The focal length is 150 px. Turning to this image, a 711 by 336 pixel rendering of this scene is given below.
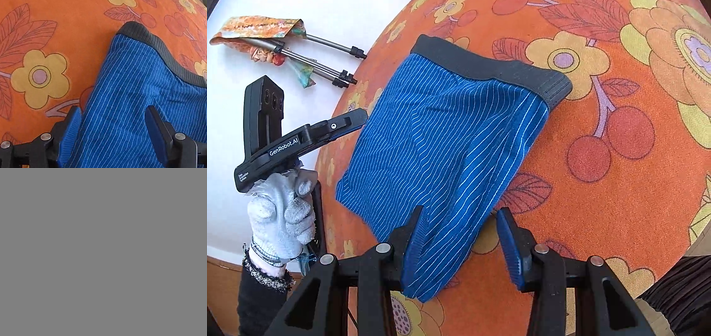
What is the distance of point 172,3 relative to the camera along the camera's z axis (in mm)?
273

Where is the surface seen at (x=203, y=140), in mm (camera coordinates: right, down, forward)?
(142, 87, 163)

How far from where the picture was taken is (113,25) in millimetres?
203

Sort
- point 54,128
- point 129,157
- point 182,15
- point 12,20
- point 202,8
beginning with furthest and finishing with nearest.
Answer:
point 202,8 → point 182,15 → point 12,20 → point 129,157 → point 54,128

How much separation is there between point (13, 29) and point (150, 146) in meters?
0.231

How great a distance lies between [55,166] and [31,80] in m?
0.114

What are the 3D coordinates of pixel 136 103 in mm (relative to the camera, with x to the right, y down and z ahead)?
(35, 21, 152)

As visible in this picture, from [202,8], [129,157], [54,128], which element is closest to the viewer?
[54,128]

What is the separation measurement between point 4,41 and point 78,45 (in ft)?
0.342

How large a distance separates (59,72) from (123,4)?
0.536 feet

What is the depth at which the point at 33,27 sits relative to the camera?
0.561 feet

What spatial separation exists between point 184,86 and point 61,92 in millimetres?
165

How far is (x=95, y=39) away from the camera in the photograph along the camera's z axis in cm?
18.9

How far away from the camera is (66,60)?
6.70 inches

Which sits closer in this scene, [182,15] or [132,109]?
[132,109]

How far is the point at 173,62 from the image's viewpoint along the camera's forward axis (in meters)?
0.193

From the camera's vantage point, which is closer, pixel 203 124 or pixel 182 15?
pixel 203 124

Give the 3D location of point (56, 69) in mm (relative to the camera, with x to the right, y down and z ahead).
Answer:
(-56, -17, 165)

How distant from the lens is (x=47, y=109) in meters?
0.150

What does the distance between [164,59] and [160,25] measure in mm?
93

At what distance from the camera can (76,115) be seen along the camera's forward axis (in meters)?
0.106

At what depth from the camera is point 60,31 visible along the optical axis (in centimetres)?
17.9
